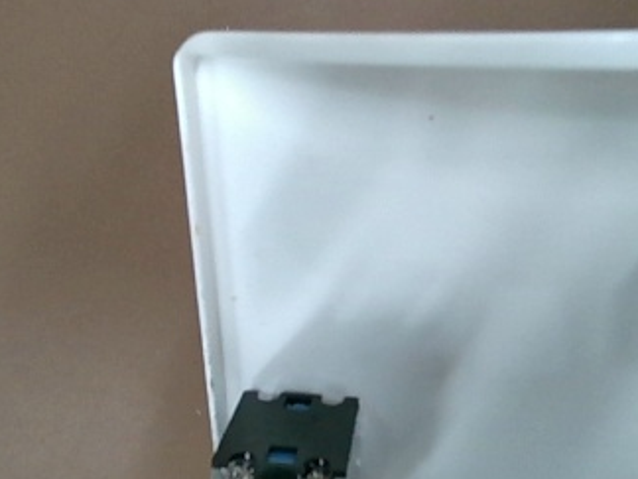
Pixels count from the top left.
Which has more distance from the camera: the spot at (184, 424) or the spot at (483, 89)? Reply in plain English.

The spot at (184, 424), I'd say.

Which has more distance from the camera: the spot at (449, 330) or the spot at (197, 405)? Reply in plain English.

The spot at (197, 405), I'd say.

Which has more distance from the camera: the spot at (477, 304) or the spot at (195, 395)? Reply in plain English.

The spot at (195, 395), I'd say.

